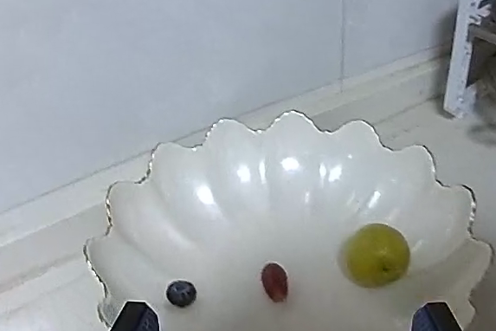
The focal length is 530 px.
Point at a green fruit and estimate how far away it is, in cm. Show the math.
Position in the image: (375, 254)
Edge pixels: (342, 255), (409, 255)
Span in the image = 409 - 342 = 67 px
True span ~ 5.0 cm
Depth = focal length * true span / span in the image = 530 * 5.0 / 67 = 39.6 cm
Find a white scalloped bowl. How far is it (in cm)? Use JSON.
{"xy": [235, 203], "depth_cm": 46.4}
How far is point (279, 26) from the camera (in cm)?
46.8
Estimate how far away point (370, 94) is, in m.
0.57
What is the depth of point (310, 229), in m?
0.45
